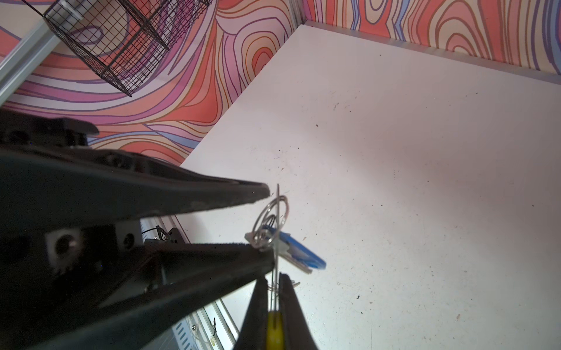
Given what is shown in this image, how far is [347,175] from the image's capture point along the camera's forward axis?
42.4 centimetres

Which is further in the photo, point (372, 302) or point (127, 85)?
point (127, 85)

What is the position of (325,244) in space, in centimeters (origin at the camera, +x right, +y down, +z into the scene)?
(11.3, 13.1, 39.1)

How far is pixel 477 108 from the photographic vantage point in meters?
0.38

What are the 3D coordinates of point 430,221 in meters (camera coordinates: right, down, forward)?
(0.280, 0.076, 0.340)

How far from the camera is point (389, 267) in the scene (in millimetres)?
338

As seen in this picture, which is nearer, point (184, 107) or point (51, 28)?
point (51, 28)

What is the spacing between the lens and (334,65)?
55.4cm

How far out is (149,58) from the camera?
49.4cm

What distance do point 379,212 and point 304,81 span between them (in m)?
0.40

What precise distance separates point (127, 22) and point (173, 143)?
0.31 meters

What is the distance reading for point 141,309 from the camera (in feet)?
0.20

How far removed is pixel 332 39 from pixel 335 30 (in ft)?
0.18

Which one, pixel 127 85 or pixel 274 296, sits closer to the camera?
pixel 274 296

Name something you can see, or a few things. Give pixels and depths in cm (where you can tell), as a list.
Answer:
- yellow segment [275, 330]: 6.4 cm
- small split ring [271, 217]
- blue tag [301, 255]

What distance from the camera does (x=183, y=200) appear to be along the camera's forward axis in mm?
63

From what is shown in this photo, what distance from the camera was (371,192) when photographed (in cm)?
39.3

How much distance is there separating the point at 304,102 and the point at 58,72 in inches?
21.80
